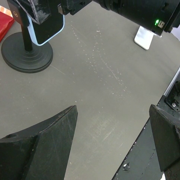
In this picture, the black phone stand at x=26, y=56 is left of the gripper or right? left
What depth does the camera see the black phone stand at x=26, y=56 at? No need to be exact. 35 centimeters
